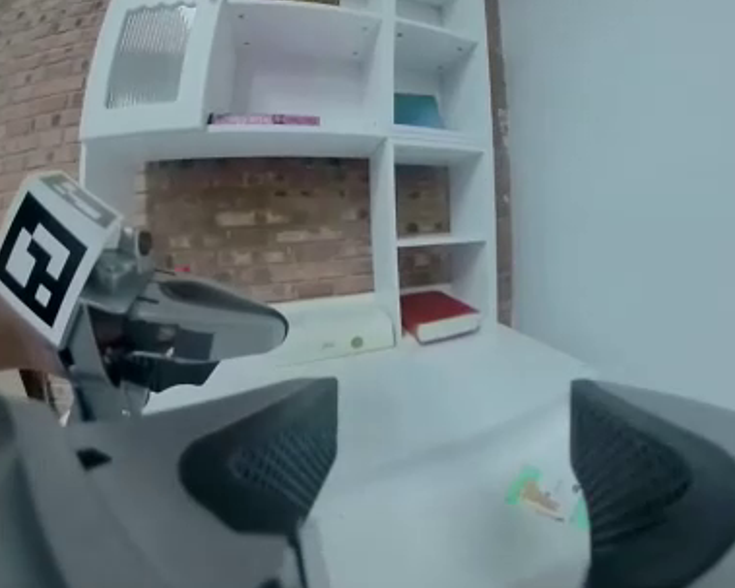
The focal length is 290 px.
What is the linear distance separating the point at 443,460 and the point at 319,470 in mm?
421

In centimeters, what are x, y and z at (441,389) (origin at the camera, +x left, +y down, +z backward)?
(-13.0, 17.9, -53.0)

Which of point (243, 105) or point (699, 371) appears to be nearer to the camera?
point (699, 371)

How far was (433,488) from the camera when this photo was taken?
447 millimetres

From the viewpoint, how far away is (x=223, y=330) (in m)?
0.190

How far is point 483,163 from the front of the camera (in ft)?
2.237

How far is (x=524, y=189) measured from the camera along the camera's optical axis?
94.6 centimetres

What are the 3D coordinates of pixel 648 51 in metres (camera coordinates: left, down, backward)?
(-0.673, -0.594, -0.346)

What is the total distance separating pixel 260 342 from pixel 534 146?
3.545 ft

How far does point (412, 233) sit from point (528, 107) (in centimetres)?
66.3

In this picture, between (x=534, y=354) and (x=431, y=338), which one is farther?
(x=431, y=338)

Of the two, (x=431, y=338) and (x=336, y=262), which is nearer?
(x=431, y=338)

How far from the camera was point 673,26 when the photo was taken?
254 mm

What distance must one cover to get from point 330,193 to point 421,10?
756 millimetres

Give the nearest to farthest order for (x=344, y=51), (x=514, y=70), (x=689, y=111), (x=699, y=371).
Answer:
(x=689, y=111)
(x=699, y=371)
(x=344, y=51)
(x=514, y=70)

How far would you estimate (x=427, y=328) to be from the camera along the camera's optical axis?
0.691m

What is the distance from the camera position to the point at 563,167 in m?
0.738

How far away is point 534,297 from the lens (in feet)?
3.290

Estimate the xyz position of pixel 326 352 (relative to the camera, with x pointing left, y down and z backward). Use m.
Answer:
(0.093, 0.132, -0.687)

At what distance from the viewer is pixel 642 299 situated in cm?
55.6

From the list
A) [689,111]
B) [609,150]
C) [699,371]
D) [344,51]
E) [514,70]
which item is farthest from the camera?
[514,70]

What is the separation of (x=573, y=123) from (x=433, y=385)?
869 millimetres

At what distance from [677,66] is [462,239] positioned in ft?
2.363
